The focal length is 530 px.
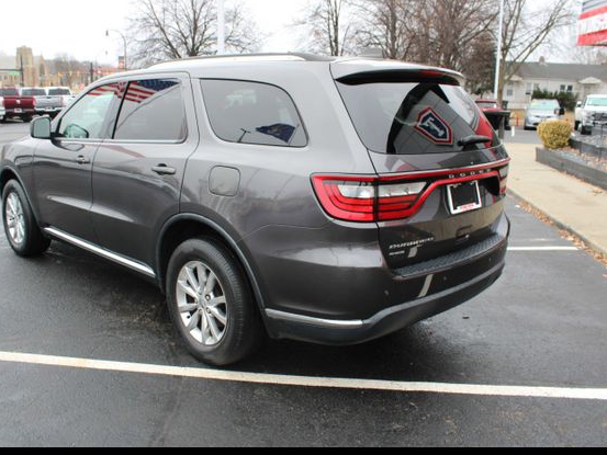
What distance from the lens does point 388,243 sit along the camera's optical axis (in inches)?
106

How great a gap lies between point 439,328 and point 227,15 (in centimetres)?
4410

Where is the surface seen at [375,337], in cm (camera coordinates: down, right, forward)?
(57, 37, 279)

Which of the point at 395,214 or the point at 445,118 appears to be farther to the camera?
the point at 445,118

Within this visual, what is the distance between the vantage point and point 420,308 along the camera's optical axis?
9.43 ft

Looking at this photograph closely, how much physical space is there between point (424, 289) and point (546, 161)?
11747 millimetres

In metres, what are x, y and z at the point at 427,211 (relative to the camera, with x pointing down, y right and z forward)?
(-0.09, 0.65, 2.84)

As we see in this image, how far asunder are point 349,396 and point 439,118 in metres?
1.69

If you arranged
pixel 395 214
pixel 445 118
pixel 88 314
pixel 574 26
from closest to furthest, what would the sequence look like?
pixel 395 214 < pixel 445 118 < pixel 88 314 < pixel 574 26

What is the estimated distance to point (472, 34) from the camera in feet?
120

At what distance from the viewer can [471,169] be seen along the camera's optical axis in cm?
309

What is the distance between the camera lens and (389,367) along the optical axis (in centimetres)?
342

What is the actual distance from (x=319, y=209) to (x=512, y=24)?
4991cm

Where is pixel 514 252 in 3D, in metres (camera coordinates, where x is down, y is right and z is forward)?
(0.28, 2.38, 6.13)

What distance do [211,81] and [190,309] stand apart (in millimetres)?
1468

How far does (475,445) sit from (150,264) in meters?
2.30

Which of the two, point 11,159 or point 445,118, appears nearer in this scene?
point 445,118

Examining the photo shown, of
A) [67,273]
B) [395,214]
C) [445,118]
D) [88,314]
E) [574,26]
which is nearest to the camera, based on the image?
[395,214]

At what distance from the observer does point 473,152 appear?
125 inches

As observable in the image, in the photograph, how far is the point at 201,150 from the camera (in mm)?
3219

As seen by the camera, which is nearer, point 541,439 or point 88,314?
point 541,439

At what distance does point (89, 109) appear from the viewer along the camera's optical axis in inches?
173

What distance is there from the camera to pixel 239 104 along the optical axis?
3.20 meters
